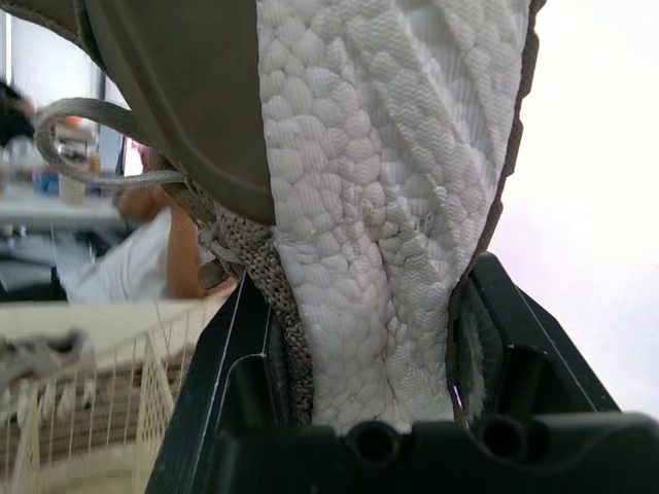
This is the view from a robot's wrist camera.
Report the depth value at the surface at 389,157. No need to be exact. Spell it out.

seven centimetres

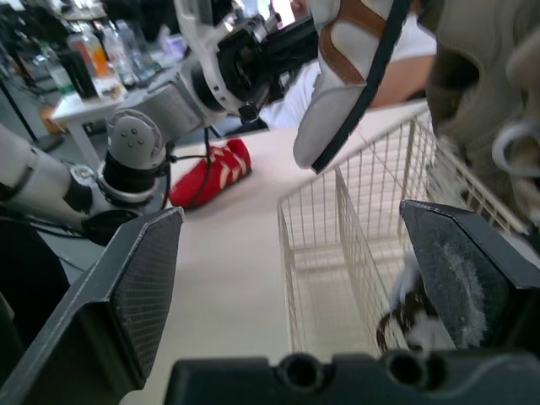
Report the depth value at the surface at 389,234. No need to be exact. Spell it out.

forty-two centimetres

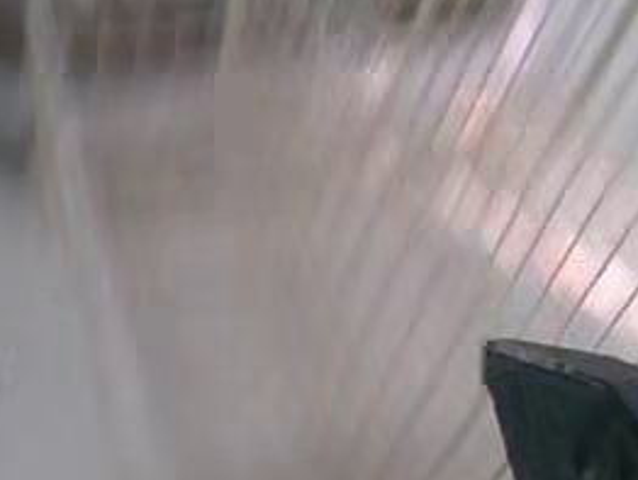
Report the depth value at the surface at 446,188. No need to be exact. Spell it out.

thirty-eight centimetres

